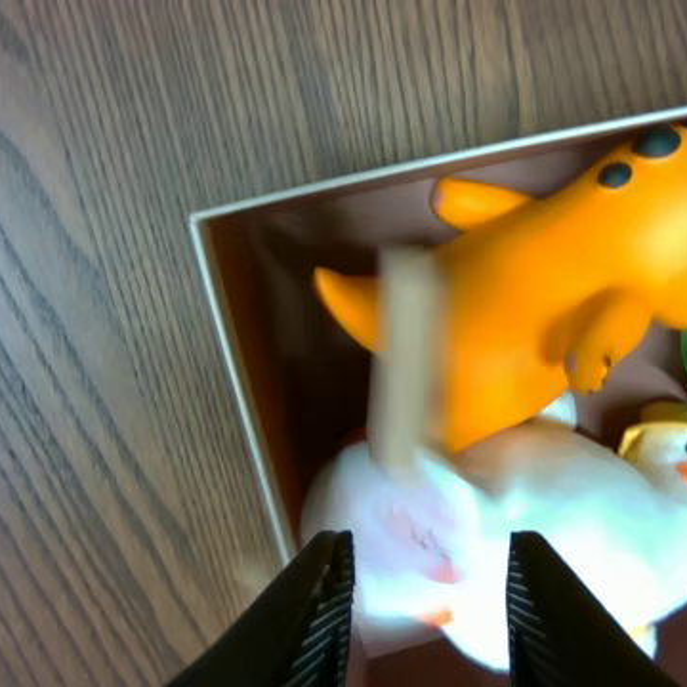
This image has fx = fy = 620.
Q: how far ahead of the gripper tips is the white duck toy located at [579, 516] along its axis
Answer in cm. Digits only.
A: 6.8
Q: How far must you still advance to be level with the pale blurred strip located at [409, 363] in cm? Digits only.
A: 8.0
Q: so is the white duck toy located at [579, 516] left of the tool tip or what
Write 1 for yes and 0 for no.
A: 0
